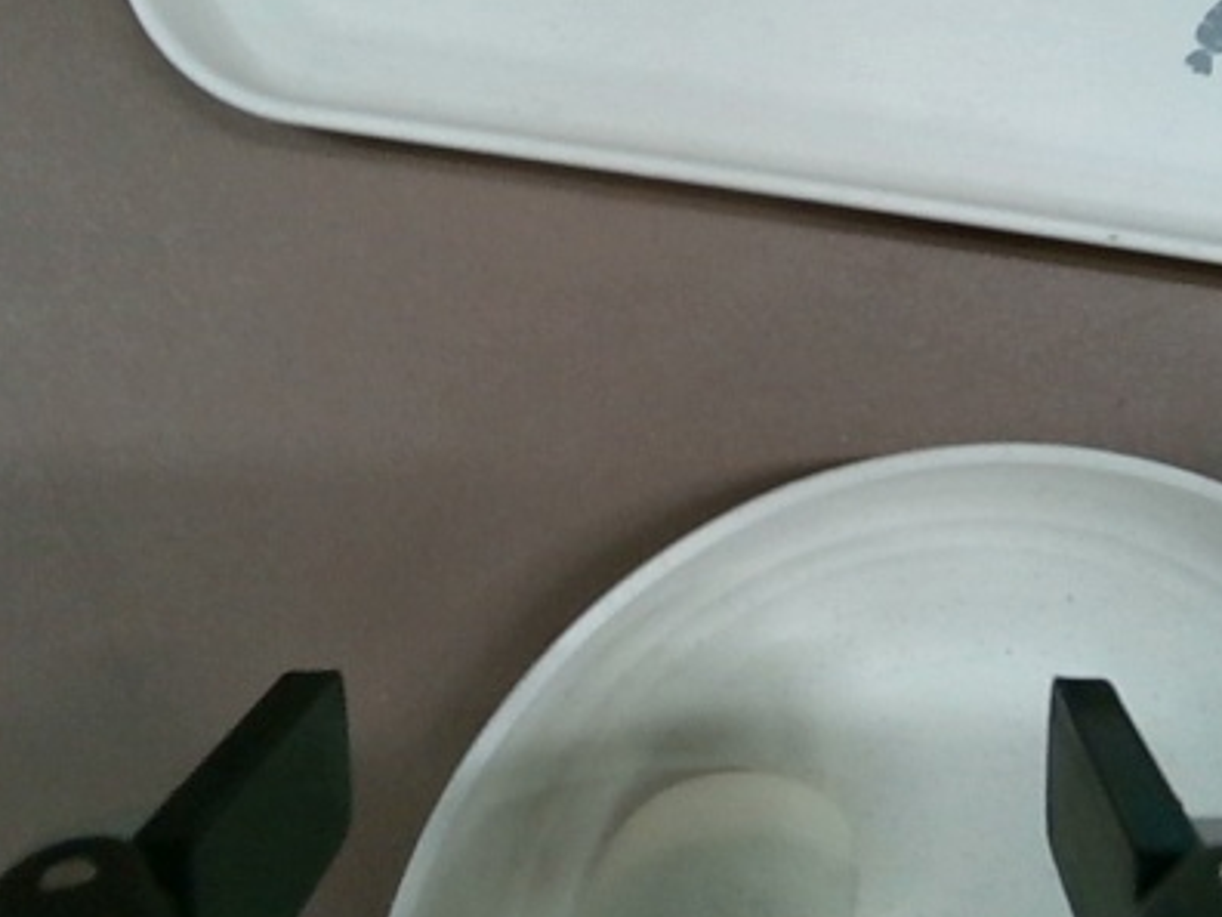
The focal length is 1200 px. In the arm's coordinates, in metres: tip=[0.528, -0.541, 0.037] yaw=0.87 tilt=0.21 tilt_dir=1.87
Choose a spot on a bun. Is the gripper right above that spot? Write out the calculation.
Bun: pixel (717, 900)
Where the gripper would land: (687, 699)
Offset right in the picture ≈ 0.003 m
Offset up in the picture ≈ -0.027 m
Picture right, in the arm's axes = (cos(yaw), sin(yaw)) = (cos(0.87), sin(0.87)) = (0.645, 0.764)
Picture up, in the arm's axes = (-sin(yaw), cos(yaw)) = (-0.764, 0.645)
Move = offset right × picture right + offset up × picture up = 0.003 × (0.645, 0.764) + (-0.027) × (-0.764, 0.645) = (0.023, -0.015) m
Goal = tip + move = (0.528, -0.541) + (0.023, -0.015) = (0.551, -0.556) m
Distance to move = √(0.023² + (-0.015)²) = 0.027 m
Lined up (within 0.02 m)? 0.027 ≥ 0.02, so no
